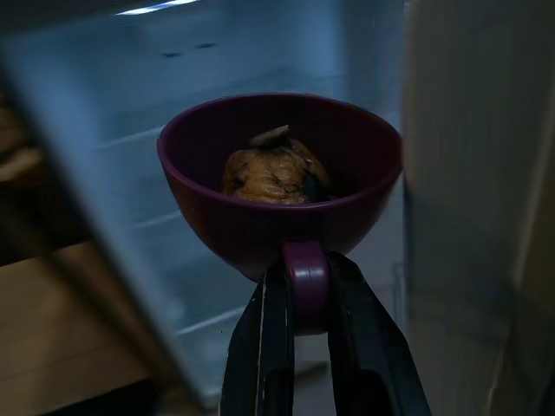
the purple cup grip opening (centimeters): 9
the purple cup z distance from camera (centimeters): 11
